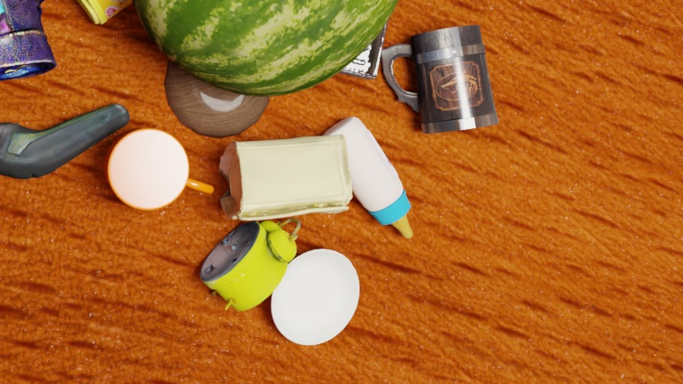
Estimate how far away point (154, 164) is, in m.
0.790
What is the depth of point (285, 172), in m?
0.802
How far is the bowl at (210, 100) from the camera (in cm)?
87.8
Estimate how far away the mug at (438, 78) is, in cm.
90.4
